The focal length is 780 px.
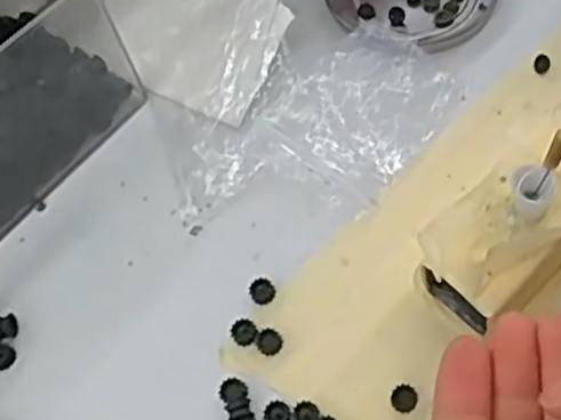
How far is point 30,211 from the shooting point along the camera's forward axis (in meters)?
0.33

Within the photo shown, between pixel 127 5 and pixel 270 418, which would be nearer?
pixel 270 418

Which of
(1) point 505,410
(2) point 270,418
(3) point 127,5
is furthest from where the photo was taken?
(3) point 127,5

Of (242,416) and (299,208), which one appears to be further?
(299,208)

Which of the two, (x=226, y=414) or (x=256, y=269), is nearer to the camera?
(x=226, y=414)

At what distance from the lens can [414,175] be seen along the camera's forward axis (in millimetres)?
303

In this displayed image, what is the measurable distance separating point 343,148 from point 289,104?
0.093 ft

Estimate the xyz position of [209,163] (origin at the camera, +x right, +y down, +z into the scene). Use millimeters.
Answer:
(-27, -18, 313)

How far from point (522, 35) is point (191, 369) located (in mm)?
191

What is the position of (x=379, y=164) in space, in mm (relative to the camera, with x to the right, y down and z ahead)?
(39, -18, 304)

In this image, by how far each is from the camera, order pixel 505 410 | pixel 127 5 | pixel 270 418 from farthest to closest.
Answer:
pixel 127 5 → pixel 270 418 → pixel 505 410

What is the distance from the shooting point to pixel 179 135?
0.33 meters

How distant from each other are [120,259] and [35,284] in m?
0.03

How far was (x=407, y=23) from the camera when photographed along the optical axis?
0.34 m

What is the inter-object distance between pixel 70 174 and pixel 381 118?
0.13 meters

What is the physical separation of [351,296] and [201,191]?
7.4 centimetres

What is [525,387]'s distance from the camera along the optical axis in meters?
0.22

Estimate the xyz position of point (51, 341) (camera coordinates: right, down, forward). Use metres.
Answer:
(-0.078, 0.045, 0.297)

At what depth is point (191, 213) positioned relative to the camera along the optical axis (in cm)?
31.2

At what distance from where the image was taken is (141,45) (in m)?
0.35

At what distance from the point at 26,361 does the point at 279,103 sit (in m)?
0.13

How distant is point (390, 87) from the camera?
308mm

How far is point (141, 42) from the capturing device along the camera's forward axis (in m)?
0.35
